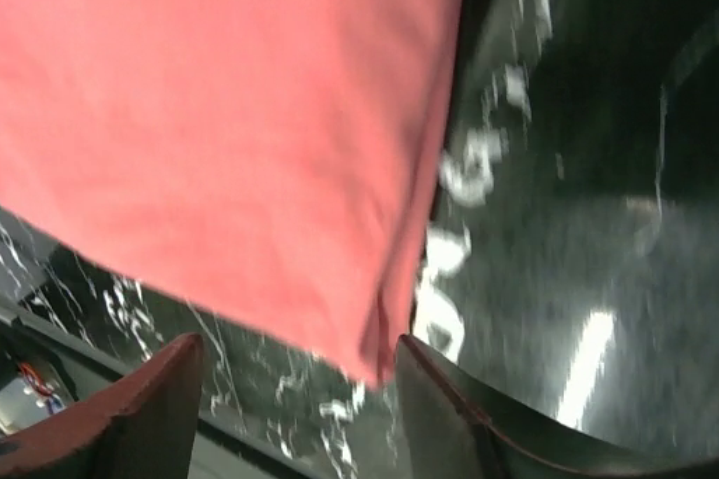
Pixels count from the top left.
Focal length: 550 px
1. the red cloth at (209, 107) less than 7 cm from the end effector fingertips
no
